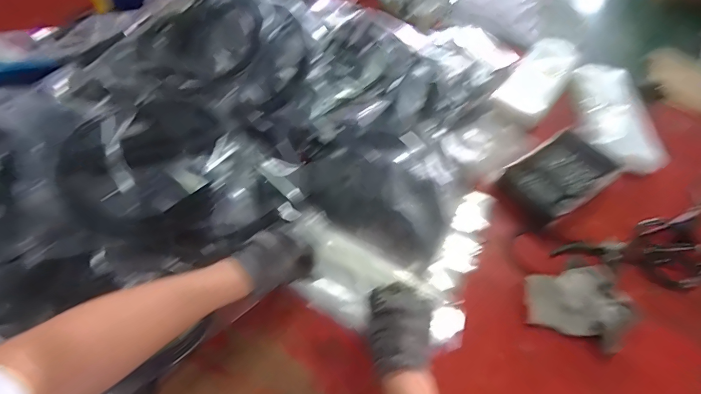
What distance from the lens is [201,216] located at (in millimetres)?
543

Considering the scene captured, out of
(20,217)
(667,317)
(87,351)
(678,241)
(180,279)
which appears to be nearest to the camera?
(87,351)

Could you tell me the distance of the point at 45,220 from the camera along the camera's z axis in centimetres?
51.2

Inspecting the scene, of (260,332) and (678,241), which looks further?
(678,241)

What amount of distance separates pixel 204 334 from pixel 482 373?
0.37 metres

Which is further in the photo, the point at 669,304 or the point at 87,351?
the point at 669,304

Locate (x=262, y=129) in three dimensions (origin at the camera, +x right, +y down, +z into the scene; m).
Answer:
(-0.147, -0.113, 0.655)

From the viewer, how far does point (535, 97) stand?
0.82 metres

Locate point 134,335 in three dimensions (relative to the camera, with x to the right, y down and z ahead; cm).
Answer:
(-20.6, 13.3, 37.2)

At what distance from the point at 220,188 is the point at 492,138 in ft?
1.68

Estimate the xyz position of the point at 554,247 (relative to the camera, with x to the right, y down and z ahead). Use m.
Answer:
(0.335, 0.083, 0.640)

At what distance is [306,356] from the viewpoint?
1.718 ft

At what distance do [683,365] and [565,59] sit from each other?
2.190 feet

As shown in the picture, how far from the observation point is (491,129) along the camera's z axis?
76.6 cm

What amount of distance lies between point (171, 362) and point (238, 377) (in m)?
0.09

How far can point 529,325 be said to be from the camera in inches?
21.78

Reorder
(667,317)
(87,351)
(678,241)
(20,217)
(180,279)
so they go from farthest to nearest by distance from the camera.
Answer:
(678,241)
(667,317)
(20,217)
(180,279)
(87,351)

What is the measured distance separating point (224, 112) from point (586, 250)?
627mm

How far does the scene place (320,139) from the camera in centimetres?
67.0

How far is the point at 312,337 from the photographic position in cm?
53.4

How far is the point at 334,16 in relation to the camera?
79.7cm

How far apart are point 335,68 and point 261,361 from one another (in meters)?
0.50
